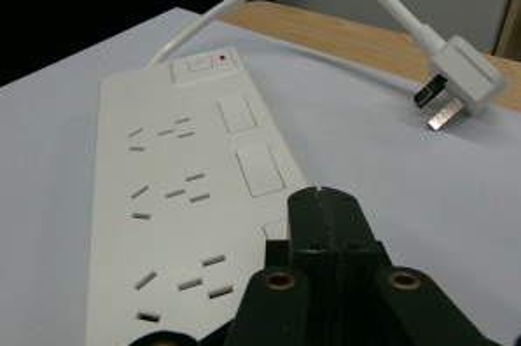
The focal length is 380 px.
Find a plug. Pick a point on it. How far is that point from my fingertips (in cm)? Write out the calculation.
Where the fingertips would meet: at (316, 217), depth ≈ 11.2 cm
Plug: at (465, 74), depth ≈ 18.0 cm
Ahead = object depth − fingertip depth = 18.0 − 11.2 = 6.8 cm
Right of the fingertips ≈ 7.7 cm
Down from the fingertips ≈ -6.4 cm
Total distance = √(ahead² + right² + down²) = √(6.8² + 7.7² + (-6.4)²) = 12.1 cm
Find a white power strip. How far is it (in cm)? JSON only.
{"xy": [198, 175], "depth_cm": 15.8}
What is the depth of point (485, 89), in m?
0.177
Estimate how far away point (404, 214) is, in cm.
16.5
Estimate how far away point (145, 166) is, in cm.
16.6
